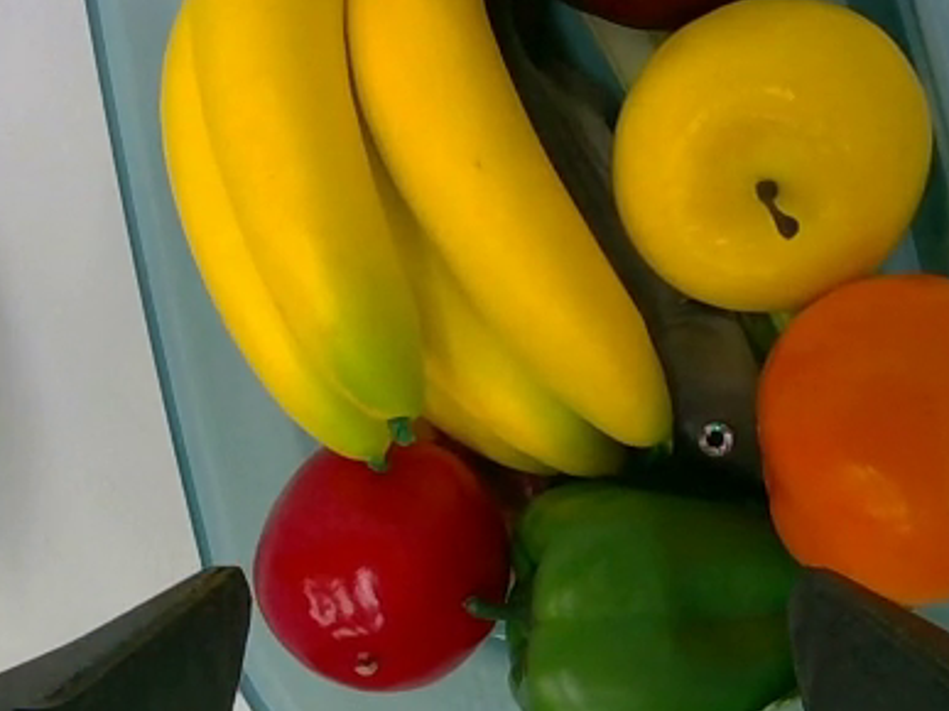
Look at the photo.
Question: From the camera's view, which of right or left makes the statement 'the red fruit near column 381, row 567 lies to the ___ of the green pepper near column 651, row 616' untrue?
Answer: right

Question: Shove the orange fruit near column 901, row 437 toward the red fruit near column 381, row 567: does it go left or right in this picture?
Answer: left

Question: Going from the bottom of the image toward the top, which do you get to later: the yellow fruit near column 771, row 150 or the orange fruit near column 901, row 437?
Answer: the yellow fruit

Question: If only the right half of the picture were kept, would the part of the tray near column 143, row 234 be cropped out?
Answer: yes

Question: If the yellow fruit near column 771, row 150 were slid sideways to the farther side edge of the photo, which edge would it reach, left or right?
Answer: left

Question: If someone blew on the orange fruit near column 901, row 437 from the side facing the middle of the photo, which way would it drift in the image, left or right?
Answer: right

